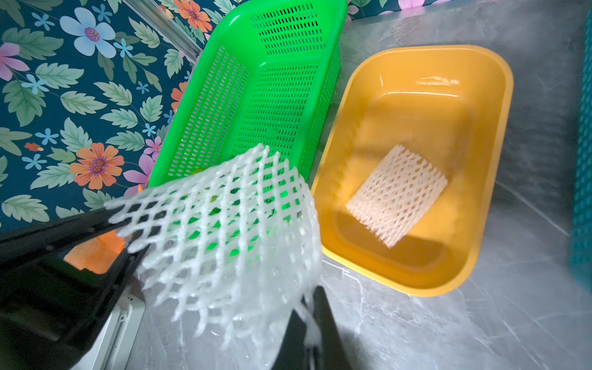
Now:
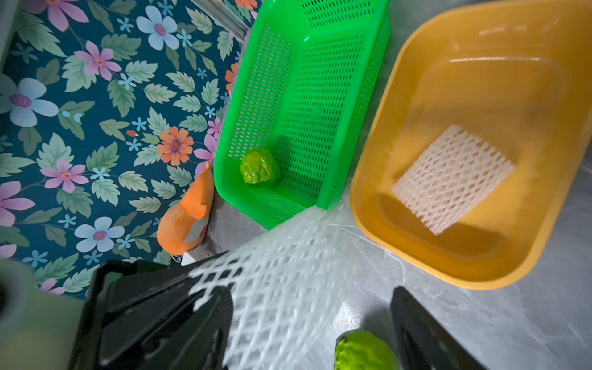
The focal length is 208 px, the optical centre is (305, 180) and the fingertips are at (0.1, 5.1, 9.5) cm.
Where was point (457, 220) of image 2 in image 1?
[406, 232]
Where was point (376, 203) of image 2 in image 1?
[332, 221]
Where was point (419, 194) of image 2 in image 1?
[372, 209]
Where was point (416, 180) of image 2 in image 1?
[368, 196]
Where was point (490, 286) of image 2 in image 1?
[439, 291]
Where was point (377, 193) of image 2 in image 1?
[333, 211]
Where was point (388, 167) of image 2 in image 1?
[342, 184]
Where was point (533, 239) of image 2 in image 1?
[470, 245]
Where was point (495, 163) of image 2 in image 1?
[433, 178]
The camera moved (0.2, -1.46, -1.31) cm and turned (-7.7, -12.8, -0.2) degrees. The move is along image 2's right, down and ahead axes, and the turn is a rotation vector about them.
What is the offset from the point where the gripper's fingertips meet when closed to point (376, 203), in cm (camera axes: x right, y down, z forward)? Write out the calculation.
Match in image 1: (332, 221)
Lens distortion: small
Without the rotation = (332, 221) rotated by (7.7, 12.8, 0.2) degrees = (381, 194)
Shift in y = 194 - 203 = -9 px, too small to triangulate
Depth by eye ≈ 28.5 cm
Right of the camera ≈ 9.8 cm
Down from the camera ≈ 3.0 cm
From the fingertips = (right, down, depth) - fingertips = (9.8, 3.0, 28.5) - (0.1, 5.1, 9.5) = (9.7, -2.1, 19.0) cm
Is that point where the fingertips would close? no
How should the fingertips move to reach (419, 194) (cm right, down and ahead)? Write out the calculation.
Match in image 1: (372, 209)
Lens distortion: small, but non-square pixels can throw off triangulation
Depth by eye ≈ 23.4 cm
Right of the camera = (x - centre x) × depth / focal length = (419 - 305) × 23.4 / 208 = 12.8 cm
Down from the camera = (y - centre y) × depth / focal length = (194 - 180) × 23.4 / 208 = 1.6 cm
From the fingertips = (right, down, depth) - fingertips = (12.8, 1.6, 23.4) - (0.1, 5.1, 9.5) = (12.7, -3.5, 13.9) cm
Is that point where the fingertips would close? no
